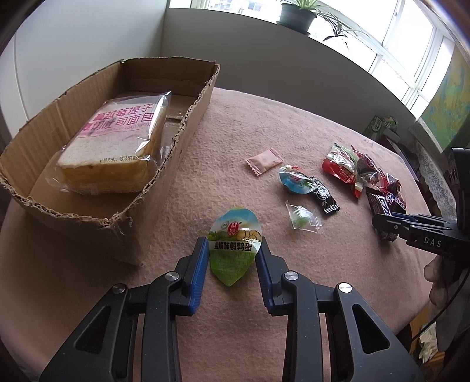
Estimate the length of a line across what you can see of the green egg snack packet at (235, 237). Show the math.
Real size ≈ 4.9 cm
Endpoints: (213, 272), (252, 212)
Size in pixels = √((252 − 213)² + (272 − 212)²) = 72 px
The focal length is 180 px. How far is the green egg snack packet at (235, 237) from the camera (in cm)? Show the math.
Distance from the camera = focal length × real size ÷ size in pixels = 180 × 4.9 ÷ 72 = 12.3 cm
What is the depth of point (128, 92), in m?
0.232
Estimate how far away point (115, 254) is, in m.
0.084
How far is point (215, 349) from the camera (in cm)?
8.2
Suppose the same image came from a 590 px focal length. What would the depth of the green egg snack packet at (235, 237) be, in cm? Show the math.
Distance from the camera = focal length × real size ÷ size in pixels = 590 × 4.9 ÷ 72 = 40.2 cm
